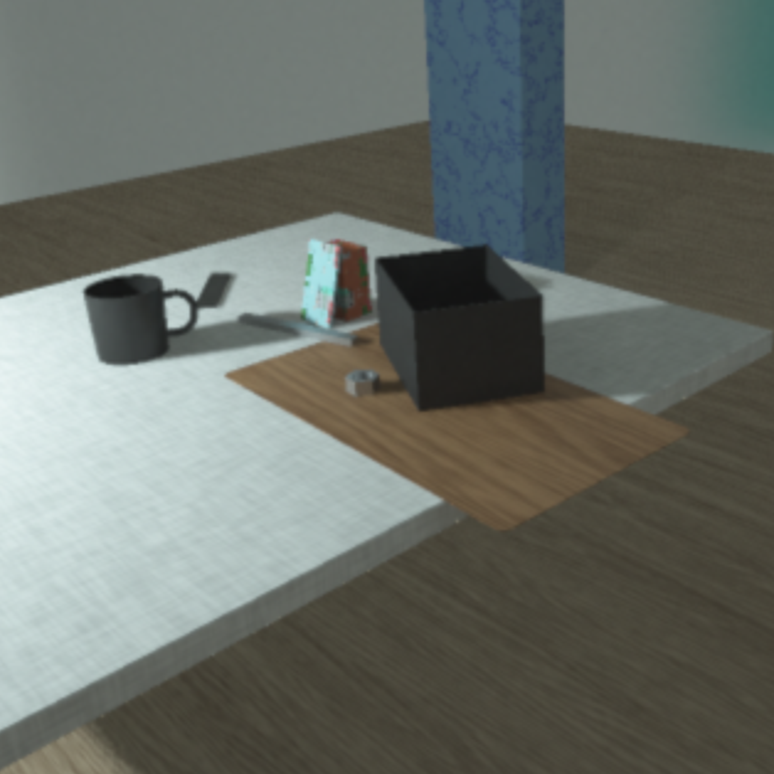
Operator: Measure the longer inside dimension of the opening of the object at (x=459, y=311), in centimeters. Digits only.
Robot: 19
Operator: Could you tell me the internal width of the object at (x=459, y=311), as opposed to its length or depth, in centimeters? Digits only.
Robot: 13
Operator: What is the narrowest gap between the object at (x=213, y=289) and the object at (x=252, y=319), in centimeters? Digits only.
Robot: 7
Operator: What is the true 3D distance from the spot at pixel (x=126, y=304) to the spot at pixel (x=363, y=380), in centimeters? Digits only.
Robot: 30
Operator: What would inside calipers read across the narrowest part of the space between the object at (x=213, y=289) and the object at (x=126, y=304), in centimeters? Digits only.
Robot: 11
